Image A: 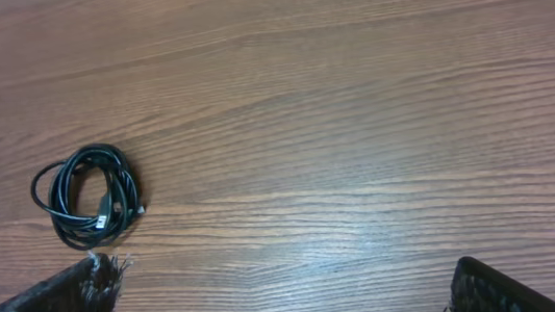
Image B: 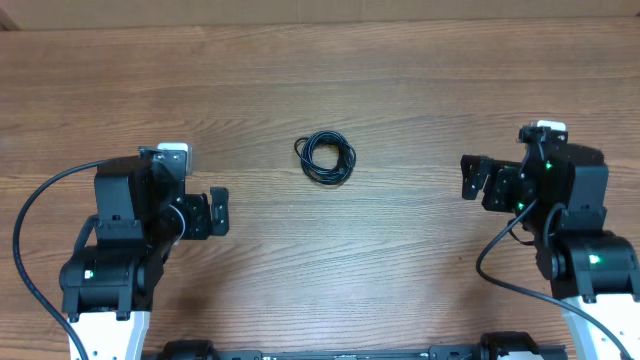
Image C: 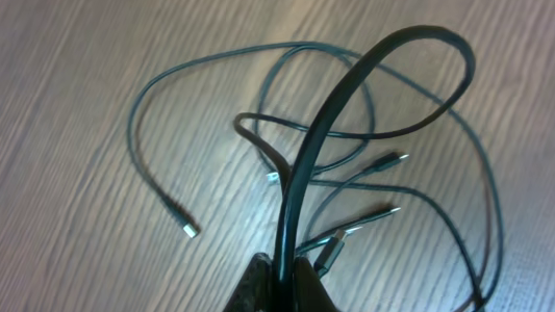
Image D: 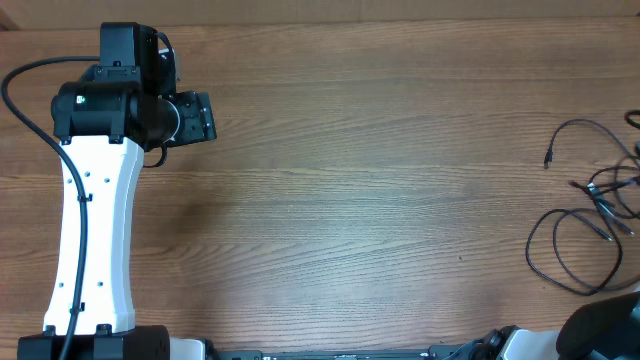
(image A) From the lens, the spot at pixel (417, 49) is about 39 cm away.
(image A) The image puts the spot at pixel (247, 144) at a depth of 39 cm.
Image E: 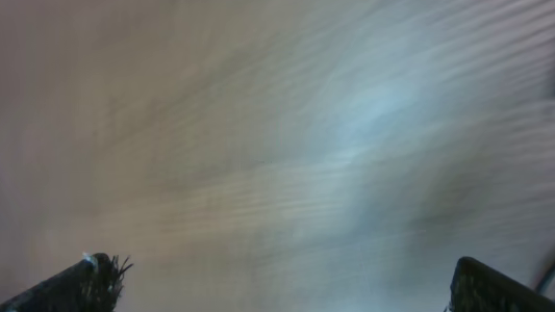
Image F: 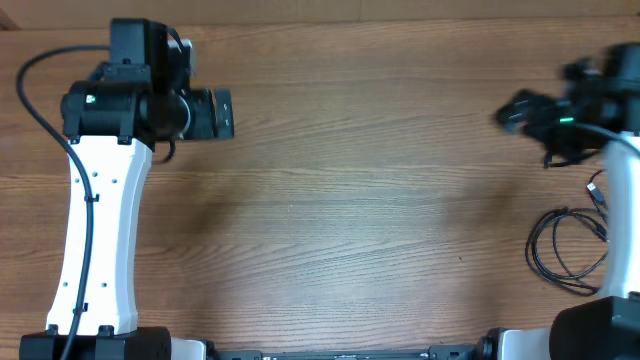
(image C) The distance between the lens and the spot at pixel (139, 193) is 34 cm.
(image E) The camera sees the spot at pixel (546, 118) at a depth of 25 cm.
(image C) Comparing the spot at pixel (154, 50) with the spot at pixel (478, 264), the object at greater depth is the spot at pixel (154, 50).
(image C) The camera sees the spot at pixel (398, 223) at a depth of 31 cm.
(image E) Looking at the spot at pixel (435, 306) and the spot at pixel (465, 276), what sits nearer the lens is the spot at pixel (465, 276).
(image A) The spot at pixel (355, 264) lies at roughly 31 cm from the camera.
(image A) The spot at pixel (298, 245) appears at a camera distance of 33 cm.
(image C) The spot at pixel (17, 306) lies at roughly 35 cm from the camera.
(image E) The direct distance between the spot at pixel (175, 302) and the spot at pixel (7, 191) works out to 30 cm.
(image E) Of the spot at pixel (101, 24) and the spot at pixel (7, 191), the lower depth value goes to the spot at pixel (101, 24).
